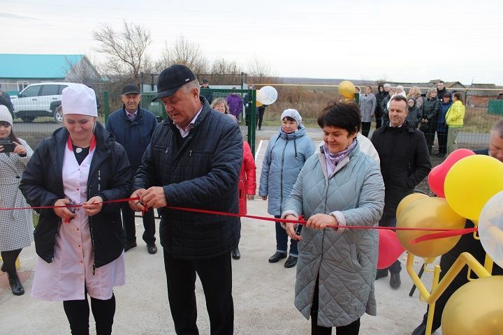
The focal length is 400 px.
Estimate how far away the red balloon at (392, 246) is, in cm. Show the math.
Opposite edges: (384, 228), (384, 269)
Physical span ≈ 31.2 cm
Apparent span = 269 - 228 = 41 px
Depth = focal length * physical span / apparent span = 400 * 31.2 / 41 = 304.4 cm
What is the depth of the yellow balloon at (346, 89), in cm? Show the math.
Opposite edges: (346, 80), (346, 99)
Physical span ≈ 31.5 cm
Apparent span = 99 - 80 = 19 px
Depth = focal length * physical span / apparent span = 400 * 31.5 / 19 = 663.2 cm
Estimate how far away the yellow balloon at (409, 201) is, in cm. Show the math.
Opposite edges: (395, 214), (428, 195)
Physical span ≈ 25.9 cm
Apparent span = sqrt((428 - 395)^2 + (214 - 195)^2) = 38 px
Depth = focal length * physical span / apparent span = 400 * 25.9 / 38 = 272.6 cm
